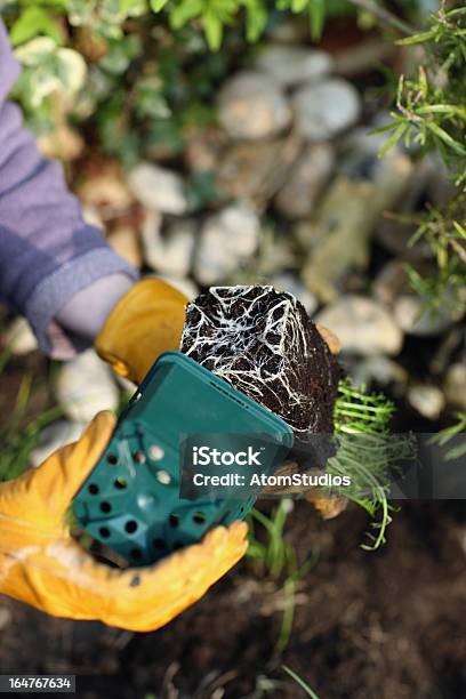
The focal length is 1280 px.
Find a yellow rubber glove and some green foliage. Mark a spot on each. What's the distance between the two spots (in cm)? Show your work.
Yellow rubber glove: at (142, 328), depth ≈ 93.3 cm
Green foliage: at (367, 454), depth ≈ 92.2 cm
Gap in the image plane ≈ 18.7 cm
Depth gap = 93.3 - 92.2 = 1.1 cm
Total distance = √(gap in the image plane² + depth gap²) = √(18.7² + 1.1²) = 18.7 cm
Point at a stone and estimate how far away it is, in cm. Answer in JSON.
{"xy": [362, 326], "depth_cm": 123.4}
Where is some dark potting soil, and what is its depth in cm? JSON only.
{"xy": [265, 352], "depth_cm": 81.0}
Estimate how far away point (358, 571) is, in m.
1.137
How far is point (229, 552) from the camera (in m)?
0.783
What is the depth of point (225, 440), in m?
0.777
